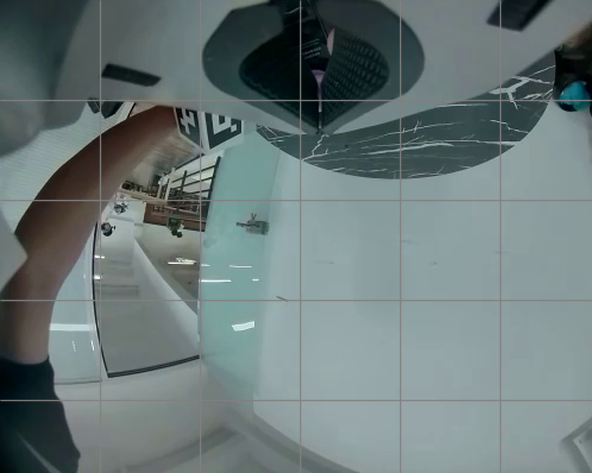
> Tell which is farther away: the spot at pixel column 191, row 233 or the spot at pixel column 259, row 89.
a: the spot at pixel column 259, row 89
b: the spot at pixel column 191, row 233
b
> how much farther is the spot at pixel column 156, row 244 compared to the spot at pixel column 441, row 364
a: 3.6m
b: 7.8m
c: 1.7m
a
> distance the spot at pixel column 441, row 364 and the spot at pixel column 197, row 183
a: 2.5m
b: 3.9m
b
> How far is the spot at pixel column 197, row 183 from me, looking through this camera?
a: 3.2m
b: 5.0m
a
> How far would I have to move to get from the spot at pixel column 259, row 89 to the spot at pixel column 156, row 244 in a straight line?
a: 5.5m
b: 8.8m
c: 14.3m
a
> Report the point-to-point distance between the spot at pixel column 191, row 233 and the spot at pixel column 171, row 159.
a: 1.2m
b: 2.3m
b
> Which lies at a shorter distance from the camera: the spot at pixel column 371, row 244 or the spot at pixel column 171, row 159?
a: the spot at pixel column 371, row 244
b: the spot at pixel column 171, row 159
a
